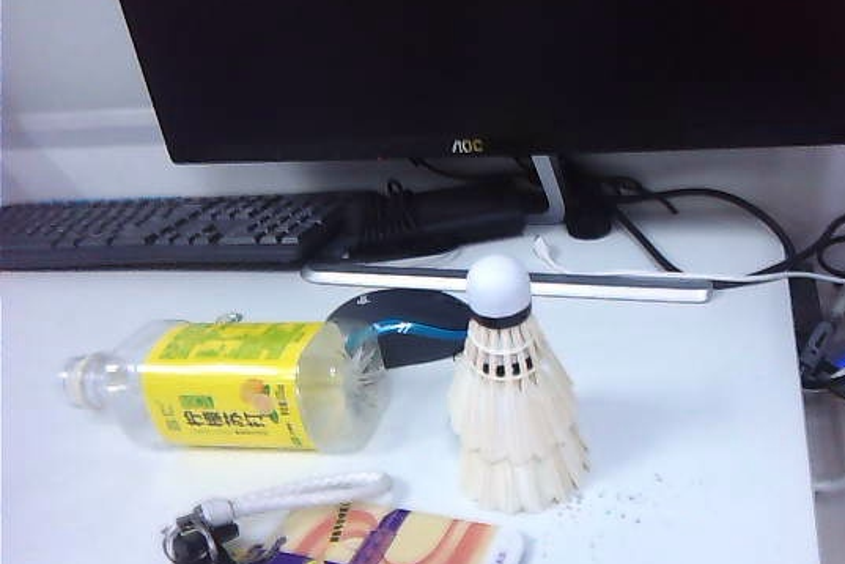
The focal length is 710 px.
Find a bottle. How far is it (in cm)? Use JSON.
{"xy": [232, 383], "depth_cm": 34.8}
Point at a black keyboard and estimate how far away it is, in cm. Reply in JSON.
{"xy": [208, 230], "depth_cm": 61.1}
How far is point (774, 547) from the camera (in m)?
0.282
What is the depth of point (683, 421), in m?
0.357
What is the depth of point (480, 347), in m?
0.298
